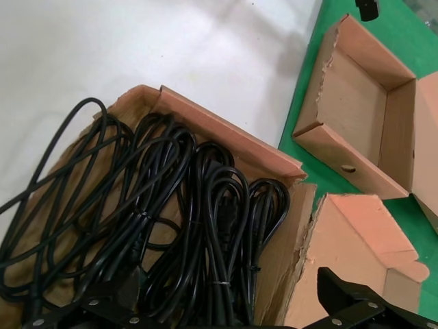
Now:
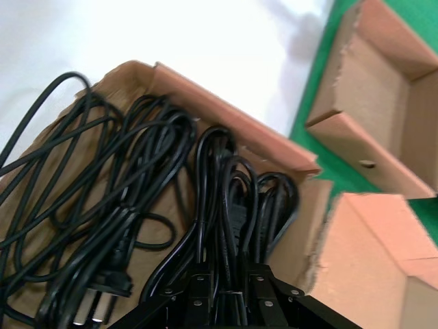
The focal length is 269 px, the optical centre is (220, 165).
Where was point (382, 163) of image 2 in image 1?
[361, 167]
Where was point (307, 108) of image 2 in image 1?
[294, 120]
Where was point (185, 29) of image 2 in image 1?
[183, 53]
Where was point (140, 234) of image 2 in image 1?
[151, 235]
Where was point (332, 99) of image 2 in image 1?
[315, 112]
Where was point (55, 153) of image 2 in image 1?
[76, 168]
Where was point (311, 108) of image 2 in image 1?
[297, 120]
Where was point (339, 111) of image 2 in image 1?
[321, 123]
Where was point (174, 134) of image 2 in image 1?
[179, 149]
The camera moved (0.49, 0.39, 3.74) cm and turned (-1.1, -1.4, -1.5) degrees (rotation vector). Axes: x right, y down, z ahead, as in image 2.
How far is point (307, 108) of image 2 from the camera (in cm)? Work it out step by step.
Same point in image 1: (294, 120)
Lens distortion: small
Corrected for the turn = (294, 120) rotated by (1.1, 1.4, 1.5) degrees = (303, 116)
Parallax in y = 116 - 108 = 8 px, too small to triangulate
Depth ~ 33.8 cm
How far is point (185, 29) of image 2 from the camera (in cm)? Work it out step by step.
Same point in image 1: (183, 53)
Lens distortion: small
Corrected for the turn = (183, 53) rotated by (1.1, 1.4, 1.5) degrees = (192, 46)
Parallax in y = 46 - 29 = 17 px
Pixels from centre = 46 - 165 = -119 px
Depth = (focal length * move down - pixels from centre * move ahead) / parallax = (269 * 0.39 - (-119) * 3.74) / 17 = (104.91 - (-445.06)) / 17 = 549.97 / 17 = 32.4 cm
